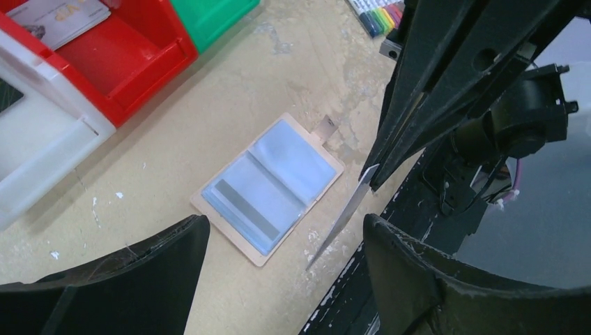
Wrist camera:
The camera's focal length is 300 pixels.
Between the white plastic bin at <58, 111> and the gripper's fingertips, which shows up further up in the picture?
the white plastic bin at <58, 111>

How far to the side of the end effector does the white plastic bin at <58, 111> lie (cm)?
left: 23.4

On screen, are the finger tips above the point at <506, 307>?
yes

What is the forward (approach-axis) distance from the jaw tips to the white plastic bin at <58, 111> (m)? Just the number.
0.162

